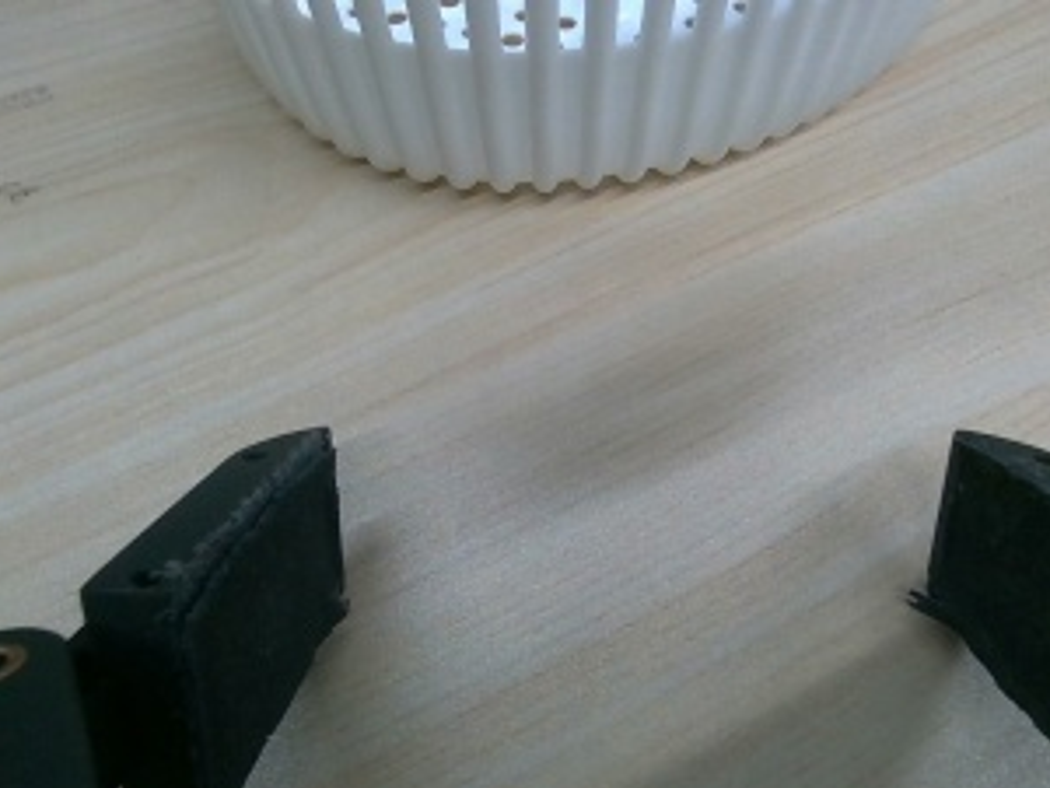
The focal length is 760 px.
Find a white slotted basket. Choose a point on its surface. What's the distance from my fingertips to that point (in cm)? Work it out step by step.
Where the fingertips would meet: pixel (635, 471), depth ~ 11.4 cm
White slotted basket: pixel (505, 96), depth ~ 12.3 cm
Forward = object depth - fingertip depth = 12.3 - 11.4 = 0.9 cm
Right of the fingertips ~ -2.0 cm
Down from the fingertips ~ -6.0 cm
Distance = sqrt(forward**2 + right**2 + down**2) = sqrt(0.9**2 + (-2.0)**2 + (-6.0)**2) = 6.4 cm
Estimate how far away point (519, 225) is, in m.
0.141
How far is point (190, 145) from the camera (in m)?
0.152
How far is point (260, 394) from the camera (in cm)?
12.6
